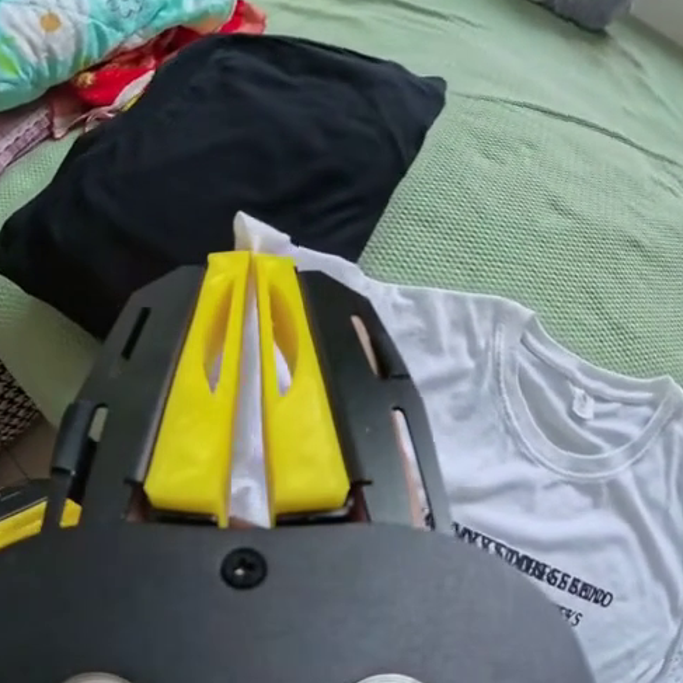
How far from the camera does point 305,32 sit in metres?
0.544

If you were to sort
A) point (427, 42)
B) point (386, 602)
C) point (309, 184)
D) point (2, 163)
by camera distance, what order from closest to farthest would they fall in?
point (386, 602) < point (309, 184) < point (2, 163) < point (427, 42)

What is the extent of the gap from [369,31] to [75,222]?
0.611 meters

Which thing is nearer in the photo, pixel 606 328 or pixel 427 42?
pixel 606 328

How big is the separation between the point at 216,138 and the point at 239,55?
12.0cm

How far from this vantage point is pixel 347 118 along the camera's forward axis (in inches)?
12.56

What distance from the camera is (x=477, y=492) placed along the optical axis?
1.065 ft

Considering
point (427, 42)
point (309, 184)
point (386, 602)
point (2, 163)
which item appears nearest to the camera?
point (386, 602)

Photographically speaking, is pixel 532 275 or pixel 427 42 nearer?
pixel 532 275

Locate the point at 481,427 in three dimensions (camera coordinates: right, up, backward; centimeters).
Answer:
(12.8, -7.9, -35.0)

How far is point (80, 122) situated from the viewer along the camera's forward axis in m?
0.404

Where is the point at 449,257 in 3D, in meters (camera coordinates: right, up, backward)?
(0.114, 0.083, -0.398)

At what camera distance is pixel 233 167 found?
0.288 meters

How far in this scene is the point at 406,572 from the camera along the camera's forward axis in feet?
0.175

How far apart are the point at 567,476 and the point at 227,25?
2.628 feet

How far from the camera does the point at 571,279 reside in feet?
1.339

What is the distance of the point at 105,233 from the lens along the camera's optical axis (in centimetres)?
25.5

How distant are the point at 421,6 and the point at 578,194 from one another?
52.5 cm

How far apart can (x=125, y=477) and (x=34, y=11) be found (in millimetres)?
544

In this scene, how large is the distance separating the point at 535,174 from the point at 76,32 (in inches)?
24.38

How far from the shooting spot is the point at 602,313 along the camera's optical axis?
40.1 centimetres

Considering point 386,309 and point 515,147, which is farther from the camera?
point 515,147

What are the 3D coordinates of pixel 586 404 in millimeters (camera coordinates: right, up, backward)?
(246, -71, -361)
